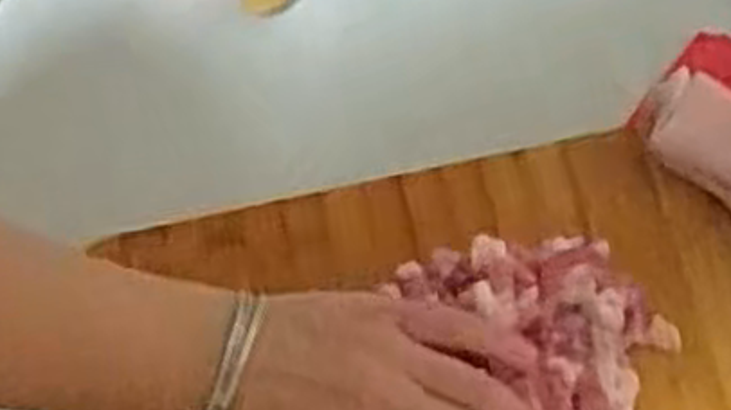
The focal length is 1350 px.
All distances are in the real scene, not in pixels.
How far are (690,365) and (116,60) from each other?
0.332m

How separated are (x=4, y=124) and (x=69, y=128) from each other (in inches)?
1.34

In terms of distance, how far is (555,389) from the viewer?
0.536 m

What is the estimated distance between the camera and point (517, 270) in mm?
561

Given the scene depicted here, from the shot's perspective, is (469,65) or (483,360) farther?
(469,65)

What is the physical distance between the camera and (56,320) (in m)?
0.431

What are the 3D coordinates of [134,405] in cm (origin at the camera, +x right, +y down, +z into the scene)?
(-7.9, 6.9, 46.6)

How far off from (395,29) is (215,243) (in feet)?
0.532

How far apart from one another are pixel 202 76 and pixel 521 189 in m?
0.190

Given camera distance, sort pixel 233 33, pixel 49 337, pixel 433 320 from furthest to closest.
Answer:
pixel 233 33 > pixel 433 320 > pixel 49 337

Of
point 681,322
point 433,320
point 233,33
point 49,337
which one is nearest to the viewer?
point 49,337

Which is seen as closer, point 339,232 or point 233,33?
point 339,232

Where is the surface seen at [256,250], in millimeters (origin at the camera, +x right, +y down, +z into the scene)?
(-49, 21, 616)

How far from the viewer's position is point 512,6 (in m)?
0.702

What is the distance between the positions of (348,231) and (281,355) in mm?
134

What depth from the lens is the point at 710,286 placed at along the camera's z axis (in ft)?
1.901

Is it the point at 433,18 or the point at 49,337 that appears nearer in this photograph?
the point at 49,337

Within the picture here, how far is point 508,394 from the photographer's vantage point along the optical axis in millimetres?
514

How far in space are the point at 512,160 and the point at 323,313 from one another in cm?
14.9

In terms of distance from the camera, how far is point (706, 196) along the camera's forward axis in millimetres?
591

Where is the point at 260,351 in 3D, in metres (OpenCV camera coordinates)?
(-0.038, 0.053, 0.493)

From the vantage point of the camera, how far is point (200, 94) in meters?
0.701

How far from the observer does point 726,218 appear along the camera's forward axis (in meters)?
0.589
